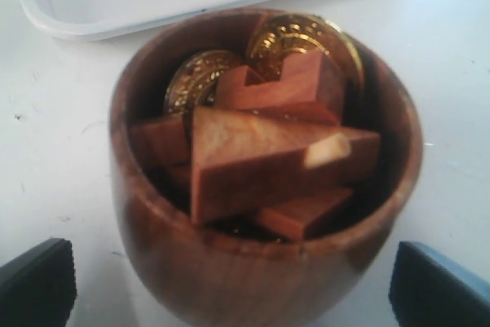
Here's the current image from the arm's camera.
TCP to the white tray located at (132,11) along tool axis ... 123 mm
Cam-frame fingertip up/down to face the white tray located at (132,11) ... Up
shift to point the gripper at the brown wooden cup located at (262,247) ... Right by 4 mm, up by 33 mm
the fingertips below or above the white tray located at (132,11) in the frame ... Below
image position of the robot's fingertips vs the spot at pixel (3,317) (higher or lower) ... Higher
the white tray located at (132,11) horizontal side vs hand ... Left
